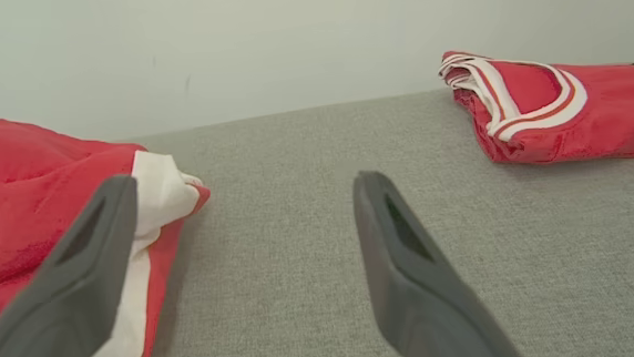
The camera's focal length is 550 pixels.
The camera sees the point at (x=369, y=119) at a depth of 0.453 m.
The camera is separated from the point at (x=201, y=294) by 0.278 m.
In this photo, of the point at (x=239, y=51) and the garment at (x=19, y=234), the more distant one is the point at (x=239, y=51).
